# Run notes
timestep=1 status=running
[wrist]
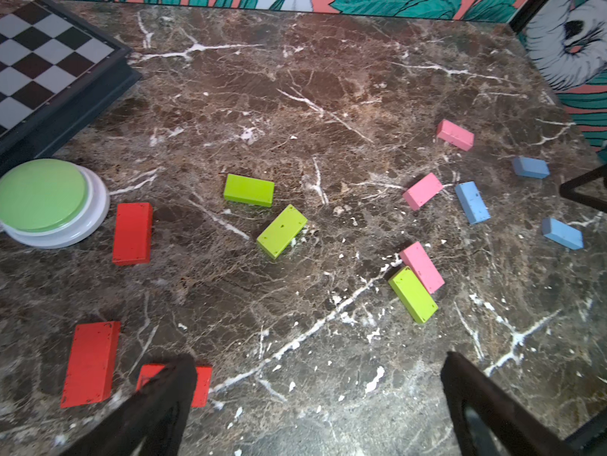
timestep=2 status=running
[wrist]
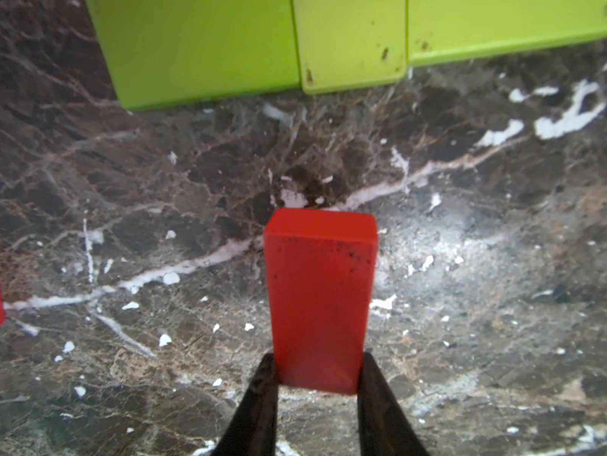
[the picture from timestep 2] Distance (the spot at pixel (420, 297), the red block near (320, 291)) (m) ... 0.064
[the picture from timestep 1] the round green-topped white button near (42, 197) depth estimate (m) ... 0.257
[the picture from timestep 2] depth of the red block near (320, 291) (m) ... 0.070
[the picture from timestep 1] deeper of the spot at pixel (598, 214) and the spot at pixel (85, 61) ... spot at pixel (598, 214)
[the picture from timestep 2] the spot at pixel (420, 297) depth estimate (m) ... 0.111
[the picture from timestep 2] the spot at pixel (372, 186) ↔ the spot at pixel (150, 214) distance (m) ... 0.092
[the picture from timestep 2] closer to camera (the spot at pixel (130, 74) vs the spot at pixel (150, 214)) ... spot at pixel (130, 74)
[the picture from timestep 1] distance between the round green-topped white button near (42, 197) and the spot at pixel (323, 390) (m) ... 0.331
